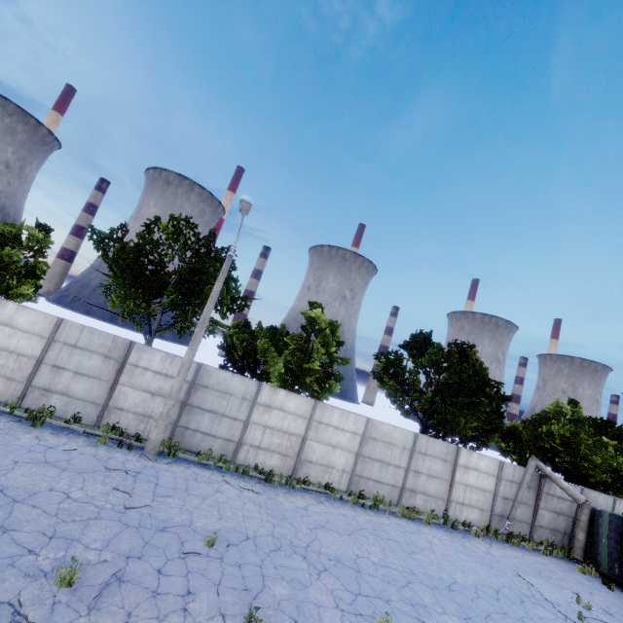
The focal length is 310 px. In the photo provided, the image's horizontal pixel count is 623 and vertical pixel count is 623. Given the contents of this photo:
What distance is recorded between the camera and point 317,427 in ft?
49.7

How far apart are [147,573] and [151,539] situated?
1.12 m

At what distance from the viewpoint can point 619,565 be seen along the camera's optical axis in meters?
15.3

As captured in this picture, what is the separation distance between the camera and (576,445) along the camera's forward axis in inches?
830

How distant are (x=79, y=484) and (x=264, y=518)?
5.54 m

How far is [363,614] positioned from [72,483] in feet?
27.4

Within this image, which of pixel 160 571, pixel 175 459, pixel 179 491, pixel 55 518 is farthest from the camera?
pixel 175 459

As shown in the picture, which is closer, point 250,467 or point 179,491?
point 179,491

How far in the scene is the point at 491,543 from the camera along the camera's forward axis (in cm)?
1516

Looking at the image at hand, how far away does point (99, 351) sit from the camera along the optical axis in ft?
42.9

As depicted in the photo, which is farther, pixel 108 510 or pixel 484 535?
pixel 484 535

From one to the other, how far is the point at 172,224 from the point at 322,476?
48.4 ft

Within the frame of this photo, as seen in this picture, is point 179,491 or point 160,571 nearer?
point 160,571

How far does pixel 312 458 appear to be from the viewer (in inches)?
588

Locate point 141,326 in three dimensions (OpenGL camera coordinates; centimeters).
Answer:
(-874, -78, -1603)

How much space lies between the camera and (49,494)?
309 inches

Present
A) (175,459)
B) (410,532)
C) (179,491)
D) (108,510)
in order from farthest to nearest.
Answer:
(410,532) → (175,459) → (179,491) → (108,510)

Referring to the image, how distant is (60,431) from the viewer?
1141 cm

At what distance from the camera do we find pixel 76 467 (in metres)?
9.45

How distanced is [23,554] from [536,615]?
14.4m

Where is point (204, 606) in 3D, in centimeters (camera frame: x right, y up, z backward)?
(-210, -583, -615)

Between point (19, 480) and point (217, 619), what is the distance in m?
6.24

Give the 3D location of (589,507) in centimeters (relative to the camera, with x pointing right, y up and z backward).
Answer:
(1515, -1069, -1698)
